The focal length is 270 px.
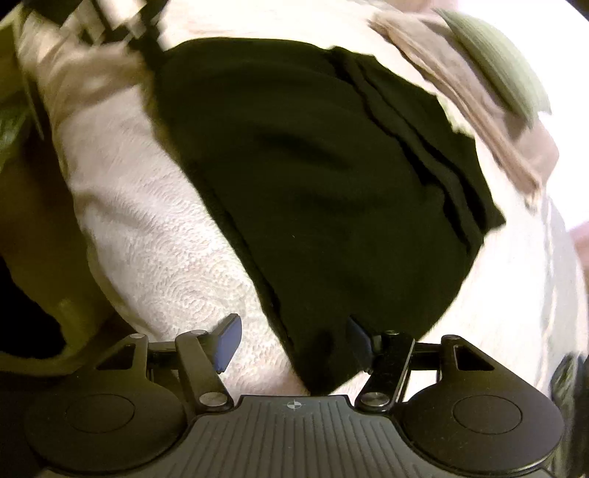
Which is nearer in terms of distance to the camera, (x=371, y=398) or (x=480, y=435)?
(x=480, y=435)

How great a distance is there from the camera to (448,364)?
6.8 centimetres

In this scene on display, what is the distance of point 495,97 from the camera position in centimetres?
46.2

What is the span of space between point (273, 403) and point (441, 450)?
0.040 metres

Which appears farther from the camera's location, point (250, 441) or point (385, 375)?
point (385, 375)

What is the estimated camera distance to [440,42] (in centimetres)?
49.5

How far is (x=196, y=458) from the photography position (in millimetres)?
40

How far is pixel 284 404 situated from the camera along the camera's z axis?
0.058m

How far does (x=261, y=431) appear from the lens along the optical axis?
0.162 feet

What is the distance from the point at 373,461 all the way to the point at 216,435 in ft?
0.108

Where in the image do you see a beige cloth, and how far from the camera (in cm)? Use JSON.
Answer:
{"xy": [479, 81], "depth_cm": 47.4}

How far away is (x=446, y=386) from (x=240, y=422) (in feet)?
0.175

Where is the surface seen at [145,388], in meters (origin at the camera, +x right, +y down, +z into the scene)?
(-0.037, 0.035, 0.059)

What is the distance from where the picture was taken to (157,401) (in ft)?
0.180

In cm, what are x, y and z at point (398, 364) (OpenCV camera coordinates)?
(3.4, 3.4, 7.4)

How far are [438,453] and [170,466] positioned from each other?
53 mm

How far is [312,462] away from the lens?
4.1 cm

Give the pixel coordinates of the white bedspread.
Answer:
(154, 235)
